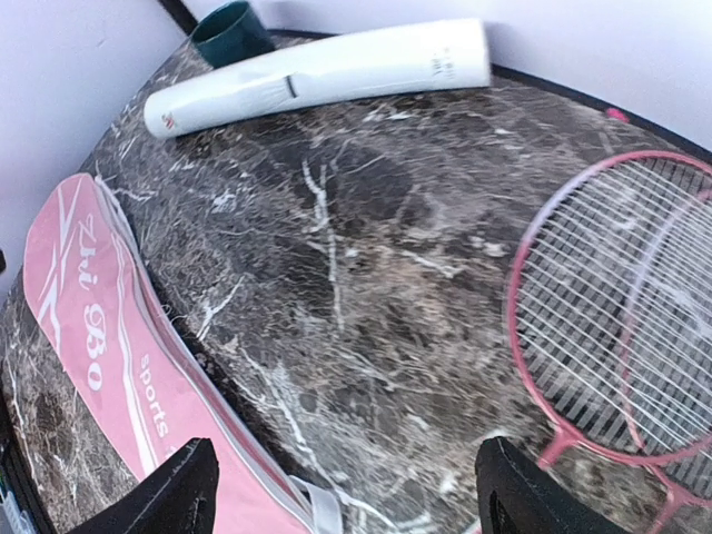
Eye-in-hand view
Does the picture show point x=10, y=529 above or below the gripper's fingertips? below
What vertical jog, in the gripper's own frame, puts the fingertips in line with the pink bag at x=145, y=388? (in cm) 13.5 centimetres down
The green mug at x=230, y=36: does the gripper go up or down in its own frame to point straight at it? up
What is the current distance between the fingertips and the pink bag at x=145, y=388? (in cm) approx. 27.1 centimetres
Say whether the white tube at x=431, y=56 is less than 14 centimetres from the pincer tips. no
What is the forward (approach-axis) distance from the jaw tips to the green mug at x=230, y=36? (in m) approx. 0.384 metres
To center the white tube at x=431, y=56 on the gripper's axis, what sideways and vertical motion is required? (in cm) 7.0 centimetres right, 12.6 centimetres up
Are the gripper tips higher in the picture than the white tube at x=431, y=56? no
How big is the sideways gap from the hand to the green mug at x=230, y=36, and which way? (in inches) 5.3 inches left
